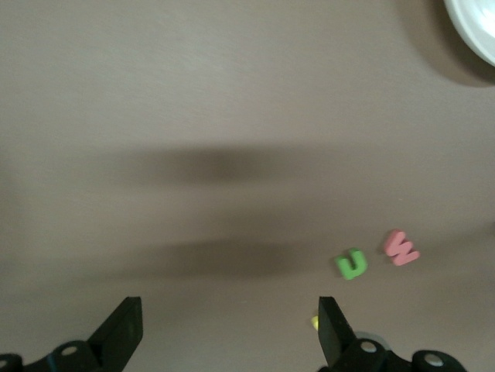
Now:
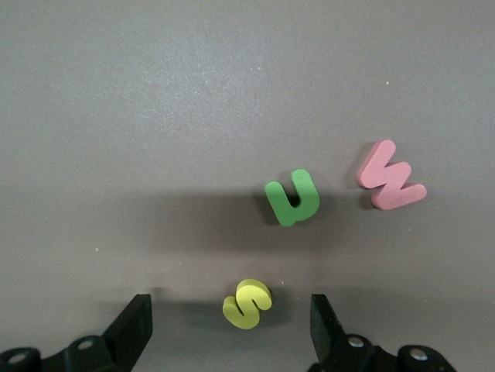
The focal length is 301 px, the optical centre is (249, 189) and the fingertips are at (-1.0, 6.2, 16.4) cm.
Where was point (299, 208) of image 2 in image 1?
[356, 270]
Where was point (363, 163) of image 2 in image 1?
[387, 241]
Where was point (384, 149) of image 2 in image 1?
[399, 236]
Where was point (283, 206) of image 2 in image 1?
[347, 270]
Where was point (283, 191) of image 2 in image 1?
[348, 263]
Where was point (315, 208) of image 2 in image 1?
[364, 269]
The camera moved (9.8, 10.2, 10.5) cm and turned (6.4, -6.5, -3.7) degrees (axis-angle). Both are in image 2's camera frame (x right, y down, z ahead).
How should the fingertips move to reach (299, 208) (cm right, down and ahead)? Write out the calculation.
Match in image 1: (356, 270)
Lens distortion: small
With the camera's turn undone = (356, 270) rotated by (-6.4, 6.5, 3.7) degrees = (394, 321)
Shift in y = 321 - 208 = 113 px
Pixels from centre = 321 - 189 = 132 px
Depth = (focal length * move down - pixels from centre * move ahead) / shift = (301 * 10.2 - 132 * 10.5) / 113 = (3070.2 - 1386) / 113 = 1684.2 / 113 = 14.9 cm
Right of the camera = (x - centre x) * depth / focal length = (299 - 249) * 14.9 / 301 = 2.5 cm
Down from the camera = (y - centre y) * depth / focal length = (208 - 189) * 14.9 / 301 = 0.9 cm
Offset = (right, down, depth) - fingertips = (2.5, 0.9, 14.9) - (-1.0, 6.2, 16.4) = (3.5, -5.3, -1.5) cm
Between the fingers? no
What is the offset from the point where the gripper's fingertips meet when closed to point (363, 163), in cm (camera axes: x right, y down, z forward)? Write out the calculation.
Match in image 1: (387, 241)
Lens distortion: small
With the camera's turn undone = (387, 241) rotated by (-6.4, 6.5, 3.7) degrees = (430, 292)
Shift in y = 292 - 163 = 129 px
Pixels from centre = 292 - 189 = 103 px
Depth = (focal length * move down - pixels from centre * move ahead) / shift = (301 * 10.2 - 103 * 10.5) / 129 = (3070.2 - 1081.5) / 129 = 1988.7 / 129 = 15.4 cm
Right of the camera = (x - centre x) * depth / focal length = (363 - 249) * 15.4 / 301 = 5.8 cm
Down from the camera = (y - centre y) * depth / focal length = (163 - 189) * 15.4 / 301 = -1.3 cm
Offset = (right, down, depth) - fingertips = (5.8, -1.3, 15.4) - (-1.0, 6.2, 16.4) = (6.8, -7.5, -1.0) cm
Between the fingers? no
